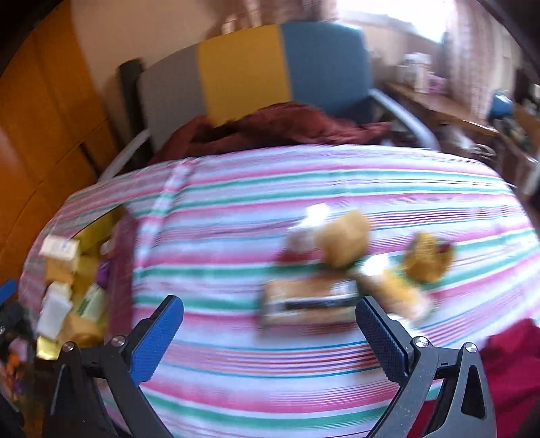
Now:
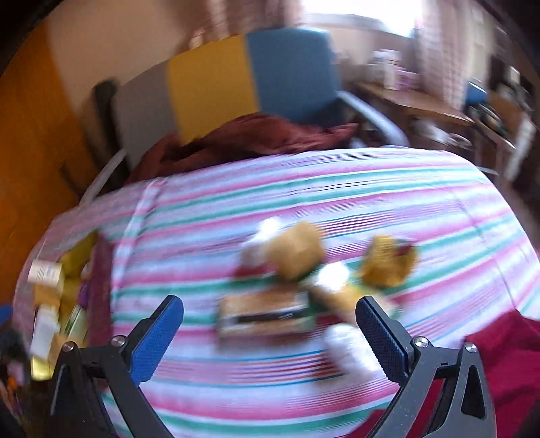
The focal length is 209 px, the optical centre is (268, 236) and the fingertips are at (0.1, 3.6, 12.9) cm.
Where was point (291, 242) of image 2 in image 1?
[343, 230]
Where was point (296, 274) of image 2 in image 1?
[345, 263]
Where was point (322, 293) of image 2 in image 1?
[370, 283]
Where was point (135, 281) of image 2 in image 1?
[162, 262]
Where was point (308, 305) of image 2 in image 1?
[357, 294]
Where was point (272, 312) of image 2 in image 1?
[321, 300]
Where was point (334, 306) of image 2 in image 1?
[383, 297]
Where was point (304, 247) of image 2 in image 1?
[356, 236]
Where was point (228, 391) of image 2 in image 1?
[267, 382]
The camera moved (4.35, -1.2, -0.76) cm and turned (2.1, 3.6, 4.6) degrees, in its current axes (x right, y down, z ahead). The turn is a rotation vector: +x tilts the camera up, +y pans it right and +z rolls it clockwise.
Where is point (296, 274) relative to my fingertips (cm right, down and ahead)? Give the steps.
In image 1: (345, 263)
Lens distortion: too large to triangulate
Depth by eye ≈ 21.9 cm
Right of the camera = (x − centre x) × depth ÷ focal length = (296 − 268) × 21.9 ÷ 209 = 2.9 cm
Down from the camera = (y − centre y) × depth ÷ focal length = (274 − 236) × 21.9 ÷ 209 = 4.0 cm
Offset = (right, down, depth) − fingertips = (2.9, 4.0, 21.9) − (0.1, 3.6, 12.9) = (2.8, 0.4, 9.0) cm
Would closing now pinch that exact spot? no
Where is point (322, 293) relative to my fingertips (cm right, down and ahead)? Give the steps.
In image 1: (370, 283)
Lens distortion: too large to triangulate
Depth by eye ≈ 21.5 cm
Right of the camera ≈ 5.9 cm
Down from the camera ≈ 6.2 cm
Offset = (right, down, depth) − fingertips = (5.9, 6.2, 21.5) − (0.1, 3.6, 12.9) = (5.8, 2.6, 8.6) cm
Would closing now pinch that exact spot? no
